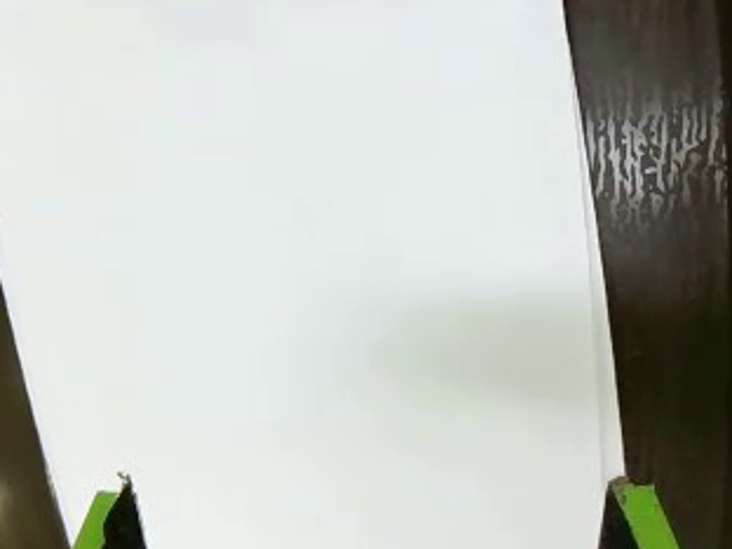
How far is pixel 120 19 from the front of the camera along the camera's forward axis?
0.242 metres

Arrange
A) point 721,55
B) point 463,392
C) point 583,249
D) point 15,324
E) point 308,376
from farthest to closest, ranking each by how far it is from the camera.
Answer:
point 15,324 → point 308,376 → point 463,392 → point 583,249 → point 721,55

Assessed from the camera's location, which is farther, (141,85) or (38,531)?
(38,531)

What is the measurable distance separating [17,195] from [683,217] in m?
0.222

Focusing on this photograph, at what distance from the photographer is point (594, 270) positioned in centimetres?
19.2

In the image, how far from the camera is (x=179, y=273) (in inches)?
10.06

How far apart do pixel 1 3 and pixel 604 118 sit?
0.206 metres

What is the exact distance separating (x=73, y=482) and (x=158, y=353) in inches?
3.36

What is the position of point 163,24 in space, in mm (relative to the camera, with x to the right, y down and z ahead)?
(-59, -73, 235)

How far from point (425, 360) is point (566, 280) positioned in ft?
0.148

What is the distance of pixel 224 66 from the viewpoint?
0.228 m

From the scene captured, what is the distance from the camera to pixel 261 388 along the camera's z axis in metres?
0.251

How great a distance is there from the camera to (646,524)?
0.118m

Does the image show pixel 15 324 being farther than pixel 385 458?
Yes

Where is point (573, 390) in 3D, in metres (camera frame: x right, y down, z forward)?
(0.051, 0.029, 0.202)

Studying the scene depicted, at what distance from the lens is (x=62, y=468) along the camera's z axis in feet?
1.027

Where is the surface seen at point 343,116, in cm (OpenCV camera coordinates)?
(-0.6, -4.0, 21.4)

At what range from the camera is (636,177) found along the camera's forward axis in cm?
18.2

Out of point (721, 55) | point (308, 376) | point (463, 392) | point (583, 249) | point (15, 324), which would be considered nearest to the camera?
point (721, 55)

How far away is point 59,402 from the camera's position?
11.92 inches

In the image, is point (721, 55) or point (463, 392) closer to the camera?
point (721, 55)

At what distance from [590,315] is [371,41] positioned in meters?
0.086

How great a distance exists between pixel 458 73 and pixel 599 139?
3.7 centimetres
